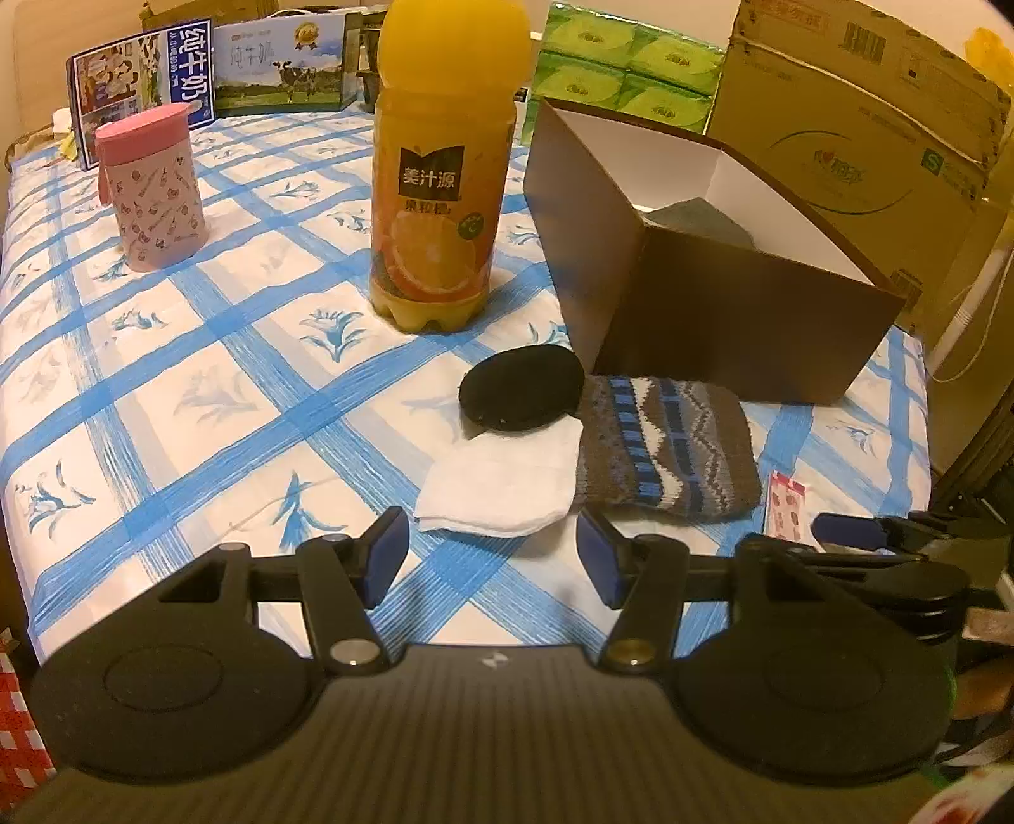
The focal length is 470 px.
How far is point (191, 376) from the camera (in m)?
0.255
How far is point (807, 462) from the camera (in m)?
0.277
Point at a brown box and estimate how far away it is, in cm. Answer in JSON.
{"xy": [786, 319], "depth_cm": 25.6}
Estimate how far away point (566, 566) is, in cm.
21.3
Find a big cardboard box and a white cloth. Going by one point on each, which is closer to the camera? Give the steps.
Big cardboard box: at (797, 113), depth ≈ 43.5 cm
White cloth: at (501, 485), depth ≈ 21.3 cm
Comparison: 21.3 < 43.5
Answer: white cloth
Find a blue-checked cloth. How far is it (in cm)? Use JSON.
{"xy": [234, 393], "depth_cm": 25.2}
